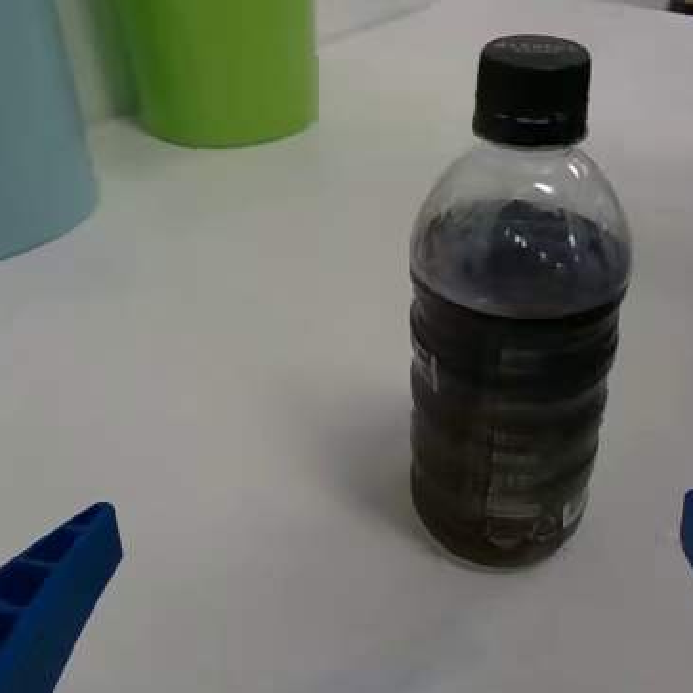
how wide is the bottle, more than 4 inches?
no
